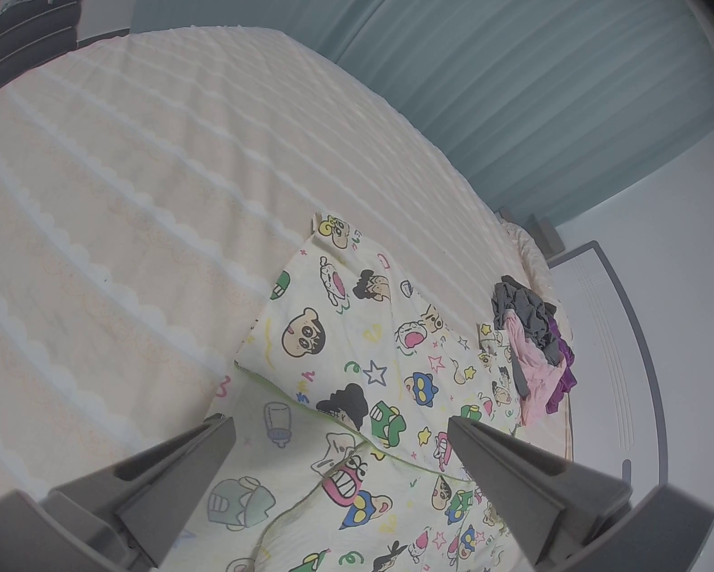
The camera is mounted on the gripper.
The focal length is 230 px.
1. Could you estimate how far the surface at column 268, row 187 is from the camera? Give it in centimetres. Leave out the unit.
25.9
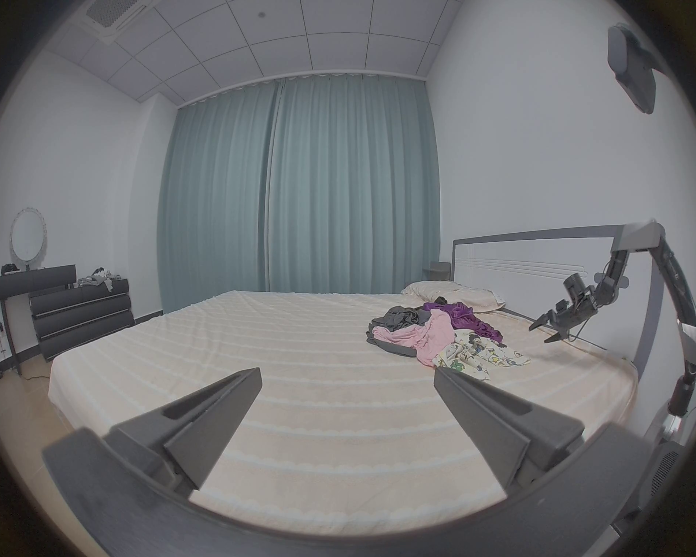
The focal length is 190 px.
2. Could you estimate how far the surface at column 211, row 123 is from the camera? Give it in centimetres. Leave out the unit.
157.9
